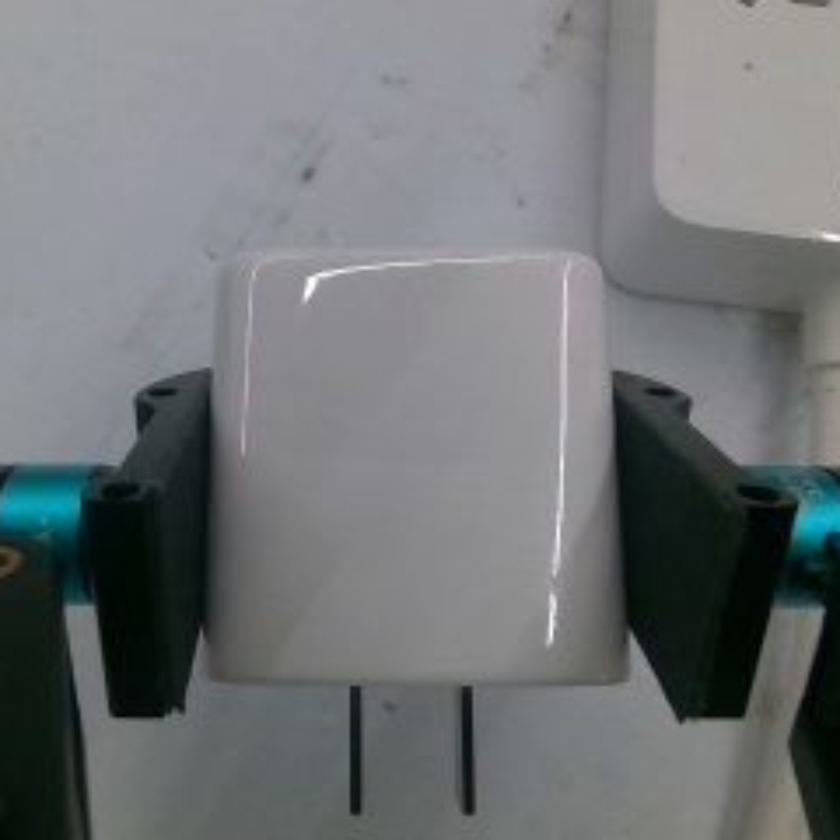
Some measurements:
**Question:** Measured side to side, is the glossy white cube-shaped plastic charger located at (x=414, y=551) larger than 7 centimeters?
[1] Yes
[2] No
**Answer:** [2]

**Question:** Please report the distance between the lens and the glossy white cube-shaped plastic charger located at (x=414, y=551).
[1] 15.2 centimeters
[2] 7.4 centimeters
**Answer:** [2]

